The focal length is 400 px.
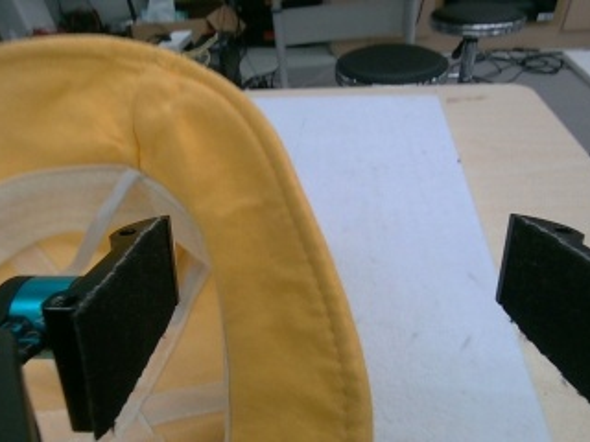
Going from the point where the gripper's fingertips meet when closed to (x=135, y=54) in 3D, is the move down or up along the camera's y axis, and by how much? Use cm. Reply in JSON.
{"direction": "up", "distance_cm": 6.2}

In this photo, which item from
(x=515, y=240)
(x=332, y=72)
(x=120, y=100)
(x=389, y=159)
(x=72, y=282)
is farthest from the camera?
(x=332, y=72)

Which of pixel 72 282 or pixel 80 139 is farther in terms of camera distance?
pixel 80 139

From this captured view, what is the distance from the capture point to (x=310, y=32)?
1823 mm

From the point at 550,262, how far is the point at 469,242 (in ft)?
0.519

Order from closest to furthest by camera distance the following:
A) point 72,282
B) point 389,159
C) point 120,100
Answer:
point 72,282
point 120,100
point 389,159

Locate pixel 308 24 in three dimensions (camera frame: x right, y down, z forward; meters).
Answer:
(0.063, -0.885, 1.800)

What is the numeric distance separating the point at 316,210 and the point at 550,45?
2751 mm

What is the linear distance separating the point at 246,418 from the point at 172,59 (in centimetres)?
10.7

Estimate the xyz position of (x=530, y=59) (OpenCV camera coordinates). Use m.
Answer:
(1.327, -0.911, 2.246)

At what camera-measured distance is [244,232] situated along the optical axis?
0.105 m

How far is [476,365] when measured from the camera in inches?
6.80

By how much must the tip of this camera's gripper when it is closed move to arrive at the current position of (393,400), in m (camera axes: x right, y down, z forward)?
(0.032, 0.068, 0.052)

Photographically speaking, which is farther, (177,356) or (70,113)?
(177,356)

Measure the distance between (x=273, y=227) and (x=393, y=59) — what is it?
3.923 ft

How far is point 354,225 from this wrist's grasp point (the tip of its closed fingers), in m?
0.144

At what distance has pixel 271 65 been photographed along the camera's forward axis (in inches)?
98.75

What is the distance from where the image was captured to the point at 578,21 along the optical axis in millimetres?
2246

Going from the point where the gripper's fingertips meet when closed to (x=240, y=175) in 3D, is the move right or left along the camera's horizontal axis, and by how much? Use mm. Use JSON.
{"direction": "left", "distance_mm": 23}

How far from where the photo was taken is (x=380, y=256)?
229mm

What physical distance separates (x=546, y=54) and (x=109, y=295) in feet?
9.317

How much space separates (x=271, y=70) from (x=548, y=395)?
2.459 metres

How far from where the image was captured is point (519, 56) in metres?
2.311

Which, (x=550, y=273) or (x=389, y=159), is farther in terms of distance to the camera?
(x=389, y=159)

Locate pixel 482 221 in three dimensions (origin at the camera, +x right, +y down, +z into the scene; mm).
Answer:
(126, 1, 269)

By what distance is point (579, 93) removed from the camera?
186.4 cm

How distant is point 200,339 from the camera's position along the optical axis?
18.8 cm
